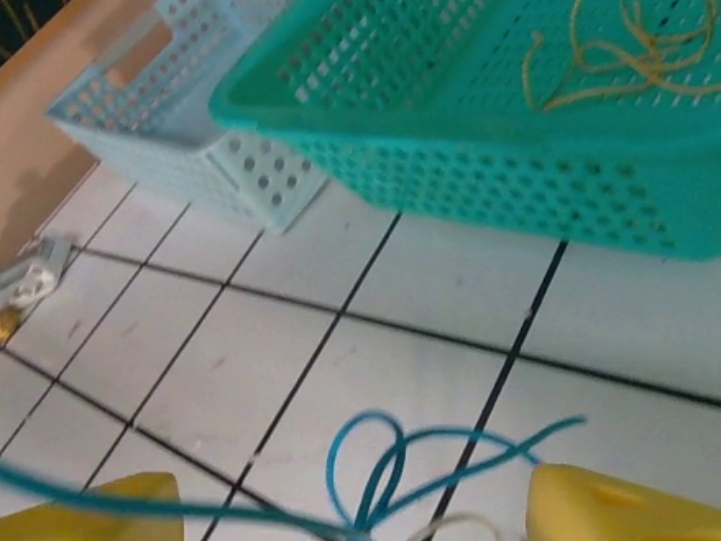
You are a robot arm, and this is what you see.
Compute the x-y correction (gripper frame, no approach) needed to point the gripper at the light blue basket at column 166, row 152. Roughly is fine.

Aligning the claw with the light blue basket at column 166, row 152 in the gripper's frame takes 0.11 metres to the left and 0.04 metres down.

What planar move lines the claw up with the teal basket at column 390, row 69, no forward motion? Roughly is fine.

Correction is 0.03 metres to the right and 0.00 metres up.

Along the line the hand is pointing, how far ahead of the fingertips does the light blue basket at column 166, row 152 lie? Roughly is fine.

0.31 metres in the pointing direction.

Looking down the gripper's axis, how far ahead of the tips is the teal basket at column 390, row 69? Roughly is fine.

0.33 metres in the pointing direction.

